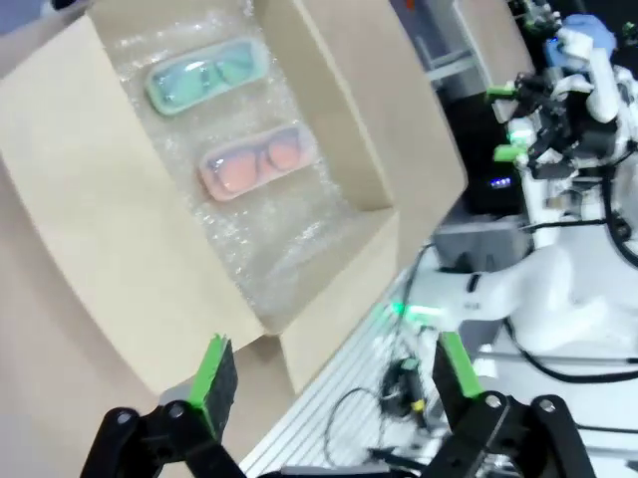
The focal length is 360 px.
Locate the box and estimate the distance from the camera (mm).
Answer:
(119, 269), 279 mm

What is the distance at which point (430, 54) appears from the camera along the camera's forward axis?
92.65 inches

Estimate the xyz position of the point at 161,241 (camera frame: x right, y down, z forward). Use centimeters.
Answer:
(-13.2, -0.3, 28.5)

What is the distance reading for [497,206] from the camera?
104.30 inches

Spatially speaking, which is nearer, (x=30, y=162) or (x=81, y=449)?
(x=30, y=162)

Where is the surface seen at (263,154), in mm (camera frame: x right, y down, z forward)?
(-70, -114, 446)

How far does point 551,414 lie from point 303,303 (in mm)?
288

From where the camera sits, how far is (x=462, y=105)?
232.5 centimetres

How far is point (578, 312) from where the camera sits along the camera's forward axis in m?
0.654

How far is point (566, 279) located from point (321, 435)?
64.7 cm

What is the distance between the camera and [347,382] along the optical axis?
0.760 metres

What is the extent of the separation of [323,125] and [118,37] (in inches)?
11.41

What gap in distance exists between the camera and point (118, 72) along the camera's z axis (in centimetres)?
32.0

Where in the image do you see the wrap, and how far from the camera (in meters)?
[268,250], 0.449 meters

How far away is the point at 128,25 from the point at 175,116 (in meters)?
0.123

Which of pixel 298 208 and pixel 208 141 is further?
pixel 298 208

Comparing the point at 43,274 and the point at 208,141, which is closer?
the point at 43,274

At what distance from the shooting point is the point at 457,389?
11.8 centimetres

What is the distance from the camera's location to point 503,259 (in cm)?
250.2
